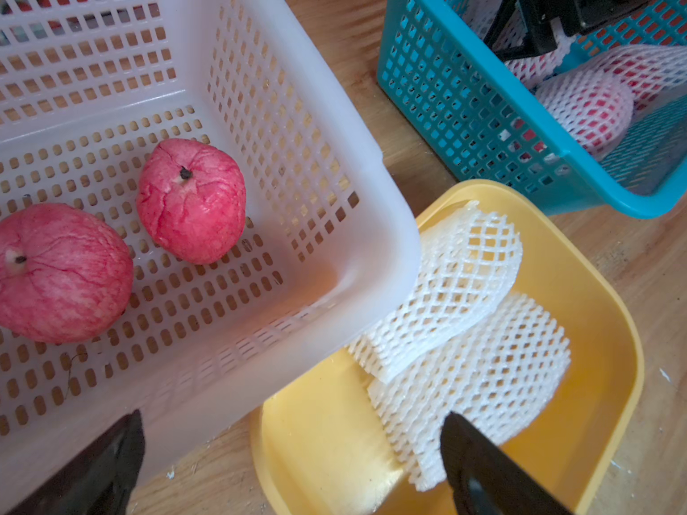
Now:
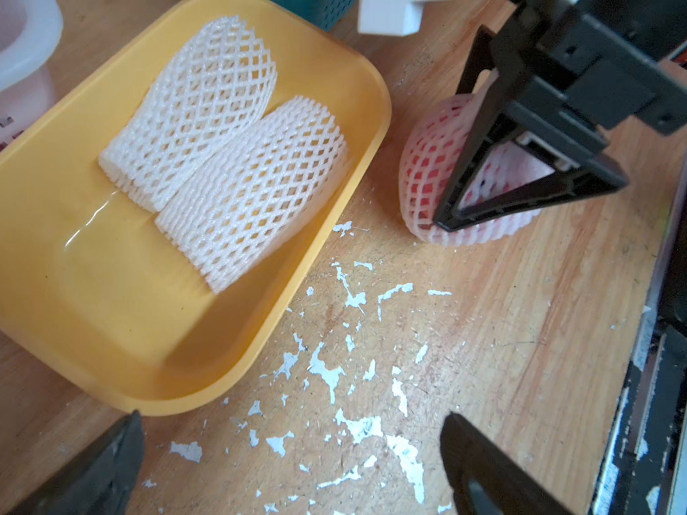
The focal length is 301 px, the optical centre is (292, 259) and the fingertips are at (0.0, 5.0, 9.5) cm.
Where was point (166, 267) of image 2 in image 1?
[363, 426]
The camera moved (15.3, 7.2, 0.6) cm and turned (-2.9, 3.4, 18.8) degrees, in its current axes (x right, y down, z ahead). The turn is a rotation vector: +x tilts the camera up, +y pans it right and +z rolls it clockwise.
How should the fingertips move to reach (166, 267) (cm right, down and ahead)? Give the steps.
Same point in image 1: (363, 426)
Lens distortion: small
Without the rotation = (363, 426) rotated by (2.9, -3.4, -18.8) degrees = (389, 377)
Parallax in x = 389 - 166 = 223 px
Pixels from centre = 389 - 292 = 97 px
Depth = (focal length * move right - pixels from centre * move ahead) / parallax = (301 * 15.3 - 97 * 0.6) / 223 = (4605.3 - 58.2) / 223 = 4547.1 / 223 = 20.4 cm
Right of the camera = (x - centre x) * depth / focal length = (166 - 292) * 20.4 / 301 = -8.5 cm
Down from the camera = (y - centre y) * depth / focal length = (267 - 259) * 20.4 / 301 = 0.5 cm
Offset = (right, down, depth) - fingertips = (-8.5, 0.5, 20.4) - (0.0, 5.0, 9.5) = (-8.5, -4.5, 10.9) cm
If I closed now, would that point be between the fingertips? no
